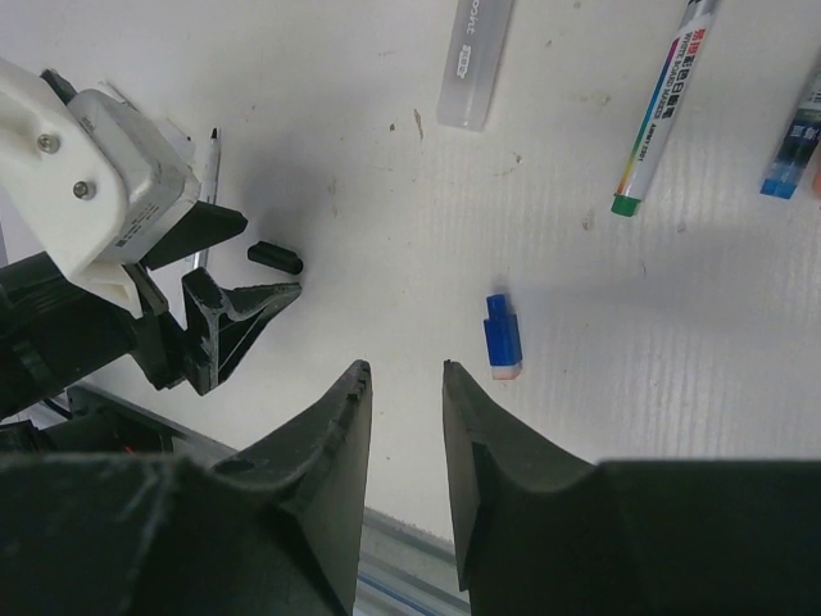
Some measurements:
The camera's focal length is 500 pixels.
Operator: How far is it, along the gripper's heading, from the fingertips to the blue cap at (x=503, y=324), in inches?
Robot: 2.4 inches
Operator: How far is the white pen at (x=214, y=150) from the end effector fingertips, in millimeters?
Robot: 268 millimeters
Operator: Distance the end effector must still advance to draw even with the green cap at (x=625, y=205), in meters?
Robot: 0.075 meters
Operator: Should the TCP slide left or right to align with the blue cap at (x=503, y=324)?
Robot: right
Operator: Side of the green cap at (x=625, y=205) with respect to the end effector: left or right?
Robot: right
